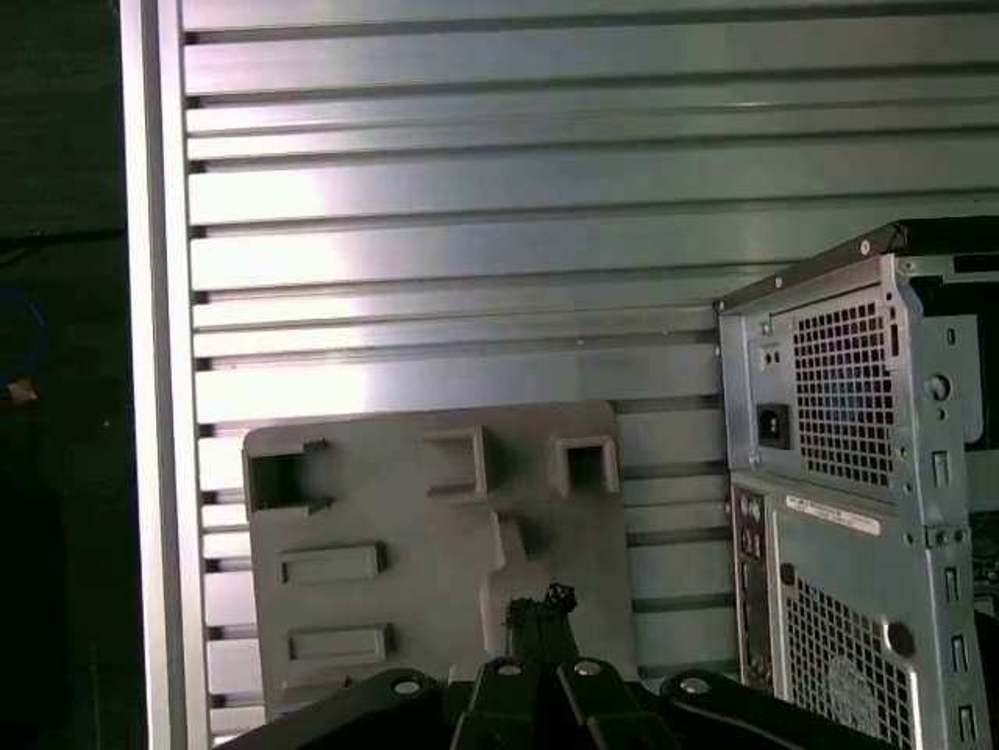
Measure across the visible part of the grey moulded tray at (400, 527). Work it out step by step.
True span ≈ 21.4 cm
Opposite edges: (255, 574), (625, 537)
Span in pixels = √((625 − 255)² + (574 − 537)²) = 372 px
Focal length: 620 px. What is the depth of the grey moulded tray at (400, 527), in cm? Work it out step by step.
Distance from the camera = focal length × true span ÷ span in pixels = 620 × 21.4 ÷ 372 = 35.7 cm
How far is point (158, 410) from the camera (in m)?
0.360
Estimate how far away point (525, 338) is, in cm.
36.7
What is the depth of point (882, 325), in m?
0.237
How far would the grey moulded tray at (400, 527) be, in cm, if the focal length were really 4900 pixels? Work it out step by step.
Distance from the camera = focal length × true span ÷ span in pixels = 4900 × 21.4 ÷ 372 = 281.9 cm
